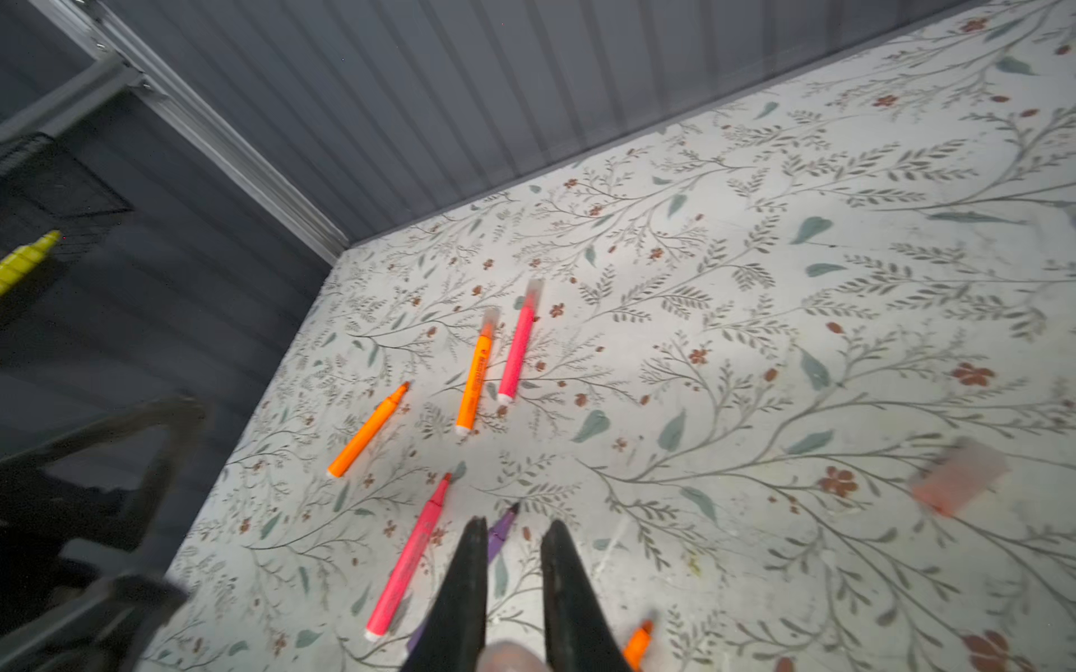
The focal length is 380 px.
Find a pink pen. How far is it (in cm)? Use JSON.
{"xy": [510, 379], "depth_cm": 35.1}
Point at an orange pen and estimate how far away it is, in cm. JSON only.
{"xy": [386, 407], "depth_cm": 41.7}
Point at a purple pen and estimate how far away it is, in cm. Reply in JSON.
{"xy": [499, 533], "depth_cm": 27.9}
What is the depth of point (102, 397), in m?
0.483
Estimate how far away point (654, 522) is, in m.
0.243
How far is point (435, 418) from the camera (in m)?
0.388
